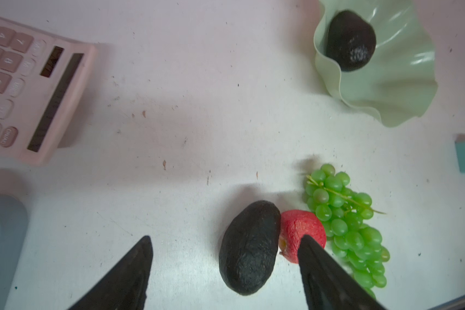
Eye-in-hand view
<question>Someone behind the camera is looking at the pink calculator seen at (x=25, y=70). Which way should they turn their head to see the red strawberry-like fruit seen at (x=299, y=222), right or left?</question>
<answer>right</answer>
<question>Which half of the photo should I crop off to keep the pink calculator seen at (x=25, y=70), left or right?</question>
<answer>right</answer>
